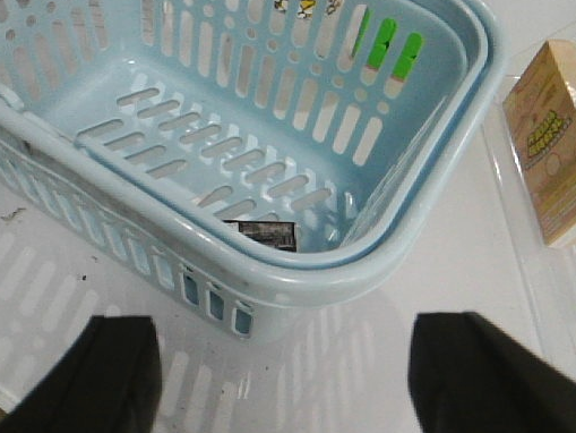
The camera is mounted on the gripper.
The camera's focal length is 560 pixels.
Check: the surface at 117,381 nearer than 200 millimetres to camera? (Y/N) Y.
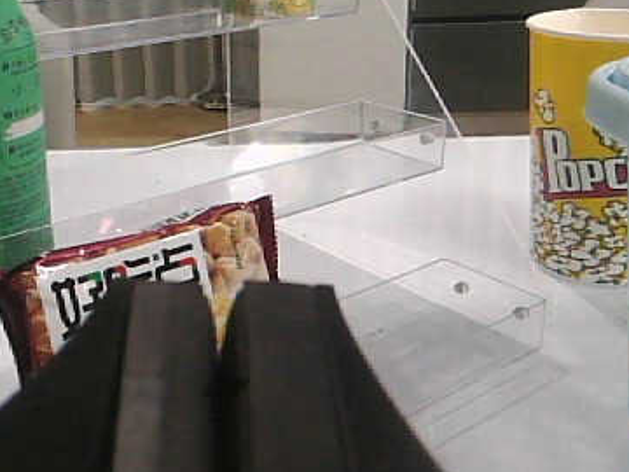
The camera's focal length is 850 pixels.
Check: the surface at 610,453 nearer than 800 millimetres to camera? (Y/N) Y.
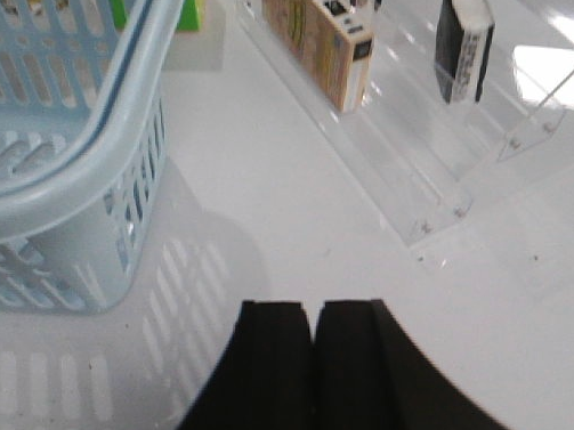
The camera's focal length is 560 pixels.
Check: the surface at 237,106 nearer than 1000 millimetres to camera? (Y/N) Y.
